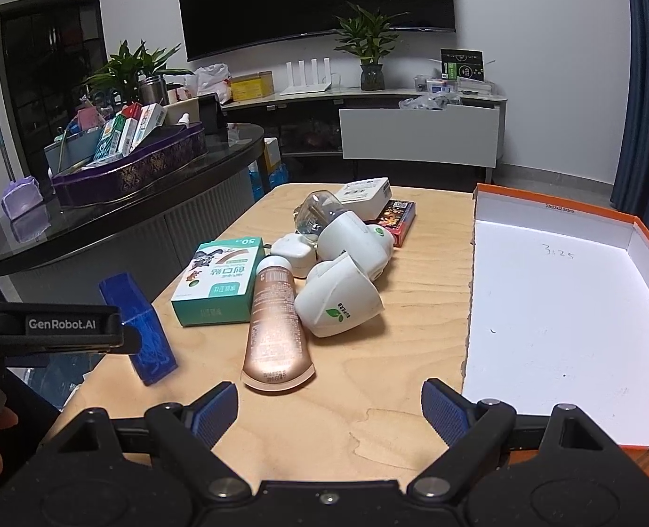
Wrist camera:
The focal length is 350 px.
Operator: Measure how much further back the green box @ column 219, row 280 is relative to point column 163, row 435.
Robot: 0.241 m farther.
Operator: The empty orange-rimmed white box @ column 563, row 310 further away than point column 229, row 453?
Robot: Yes
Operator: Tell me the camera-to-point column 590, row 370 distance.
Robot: 0.206 m from the camera.
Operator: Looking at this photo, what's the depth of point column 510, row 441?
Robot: I'd say 0.076 m.
